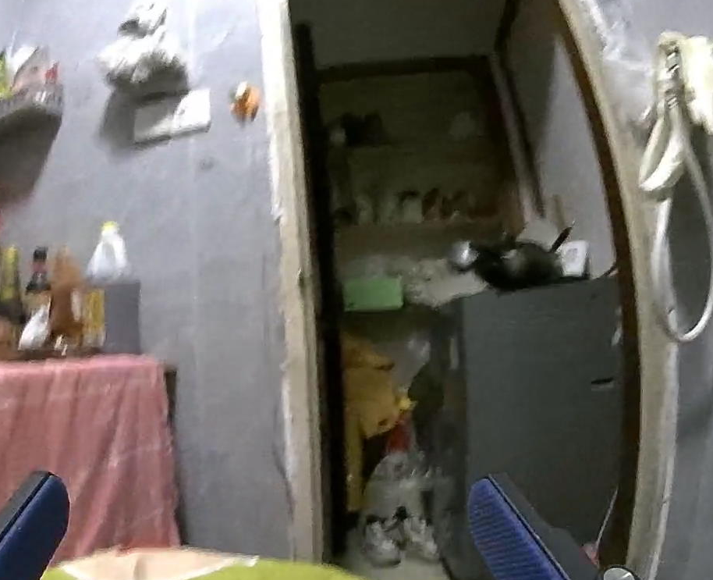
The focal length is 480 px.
Input: What's the depth to the spot at pixel x=501, y=299?
Output: 1180 mm.
Input: Along the viewing direction, how far away is the spot at pixel x=512, y=414?
Output: 1148 mm.
Input: Camera distance of the spot at pixel x=198, y=492?
Output: 810 mm.
Input: How far is the spot at pixel x=512, y=414 located from the spot at pixel x=304, y=521?
Output: 610 mm.
Input: Can you measure the spot at pixel x=198, y=492 to the spot at pixel x=622, y=152?
Output: 1083 mm.
Input: Determine whether the spot at pixel x=304, y=521 is positioned at a distance of less than 2000 mm from the camera.
Output: Yes.
Input: The spot at pixel x=501, y=299 from the spot at pixel x=394, y=79, distance?
Output: 1522 mm.
Input: Which of the spot at pixel x=124, y=368 or the spot at pixel x=394, y=79 is the shorter distance from the camera?
Output: The spot at pixel x=124, y=368.
